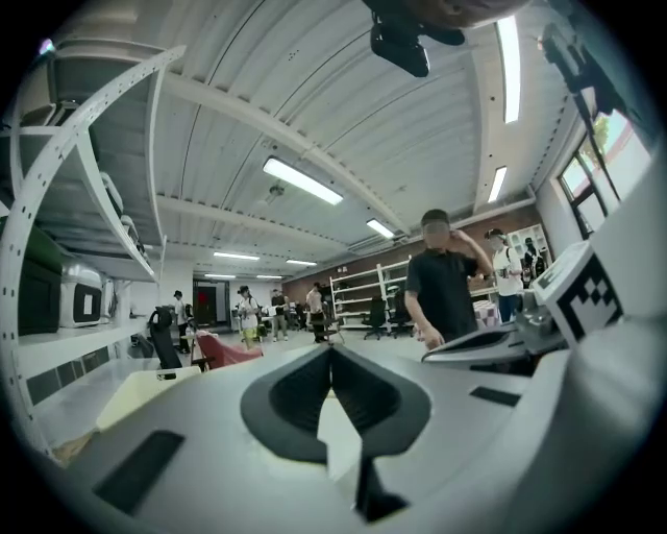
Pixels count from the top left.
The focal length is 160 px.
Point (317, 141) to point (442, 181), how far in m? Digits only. 2.34
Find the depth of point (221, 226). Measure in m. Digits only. 2.85
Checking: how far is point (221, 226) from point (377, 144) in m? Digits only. 3.23
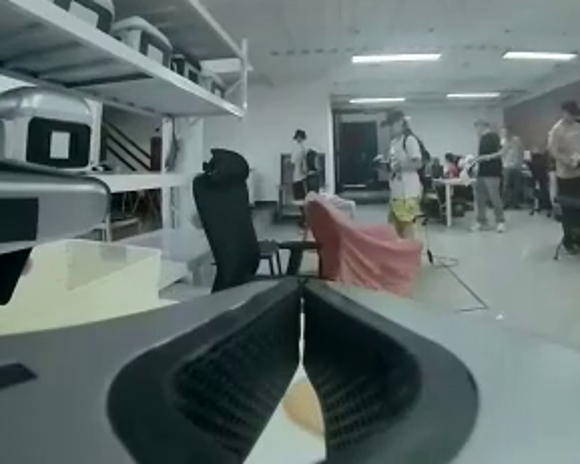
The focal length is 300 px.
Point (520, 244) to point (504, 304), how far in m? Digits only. 1.66
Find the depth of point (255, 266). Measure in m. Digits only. 1.64
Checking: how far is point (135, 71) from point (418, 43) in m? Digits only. 3.94
